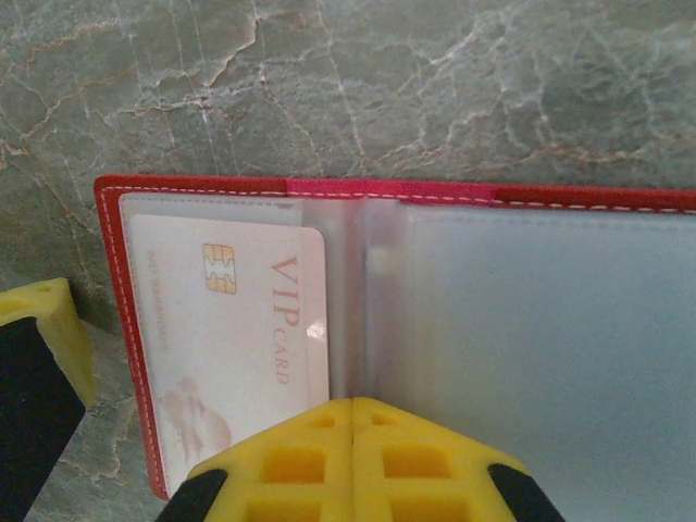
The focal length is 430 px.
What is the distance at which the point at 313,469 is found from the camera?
72 millimetres

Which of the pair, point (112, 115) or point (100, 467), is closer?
point (112, 115)

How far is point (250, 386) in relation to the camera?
110 mm

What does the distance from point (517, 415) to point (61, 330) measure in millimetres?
117

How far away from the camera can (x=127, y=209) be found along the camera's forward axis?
4.49 inches

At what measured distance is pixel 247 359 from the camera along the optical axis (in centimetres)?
10.8

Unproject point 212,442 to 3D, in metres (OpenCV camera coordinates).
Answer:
(-0.040, 0.053, 0.122)

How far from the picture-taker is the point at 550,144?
7.1 centimetres

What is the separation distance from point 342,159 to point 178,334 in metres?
0.068

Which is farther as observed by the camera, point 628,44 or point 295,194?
point 295,194

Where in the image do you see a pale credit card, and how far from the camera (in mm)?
(233,326), 107 mm

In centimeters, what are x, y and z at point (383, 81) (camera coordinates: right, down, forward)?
(0.6, -3.3, 8.0)

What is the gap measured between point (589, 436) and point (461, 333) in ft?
0.098

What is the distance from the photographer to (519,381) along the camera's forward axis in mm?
81

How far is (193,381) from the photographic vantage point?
11.9 cm

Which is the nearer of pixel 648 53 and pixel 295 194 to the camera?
pixel 648 53

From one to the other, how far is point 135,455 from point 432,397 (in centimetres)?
12.0

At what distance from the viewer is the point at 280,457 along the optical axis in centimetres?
7.1
